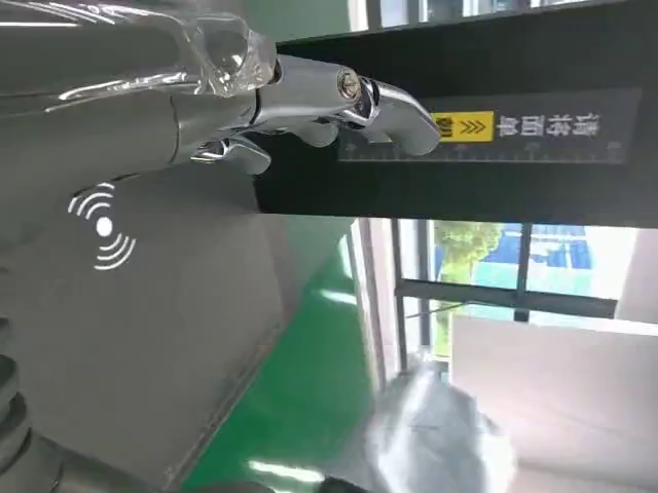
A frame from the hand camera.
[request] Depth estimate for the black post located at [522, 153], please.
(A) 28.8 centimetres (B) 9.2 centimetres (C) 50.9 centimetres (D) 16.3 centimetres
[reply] A
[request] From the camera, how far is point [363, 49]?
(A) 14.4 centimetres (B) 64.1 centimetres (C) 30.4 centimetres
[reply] C
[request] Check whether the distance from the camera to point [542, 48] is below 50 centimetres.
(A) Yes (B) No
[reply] A
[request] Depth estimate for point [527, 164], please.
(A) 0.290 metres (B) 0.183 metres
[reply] A
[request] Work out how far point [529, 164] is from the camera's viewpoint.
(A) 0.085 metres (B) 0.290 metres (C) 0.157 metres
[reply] B
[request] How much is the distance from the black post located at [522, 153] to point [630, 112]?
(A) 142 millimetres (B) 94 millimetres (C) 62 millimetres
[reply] C
